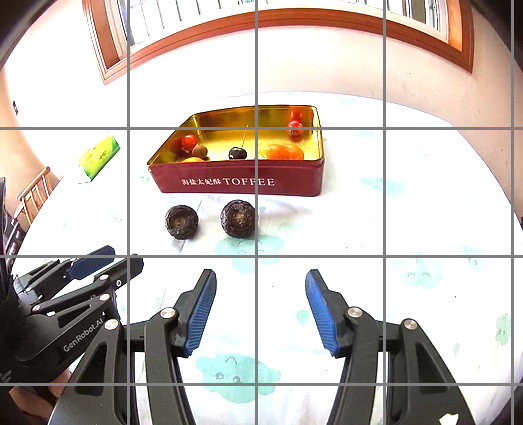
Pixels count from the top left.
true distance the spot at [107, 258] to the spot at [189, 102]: 721 mm
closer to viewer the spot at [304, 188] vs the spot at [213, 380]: the spot at [213, 380]
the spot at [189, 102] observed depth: 655 mm
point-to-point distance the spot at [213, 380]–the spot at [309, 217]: 186 mm
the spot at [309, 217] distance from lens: 213 mm
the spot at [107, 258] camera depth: 157 mm
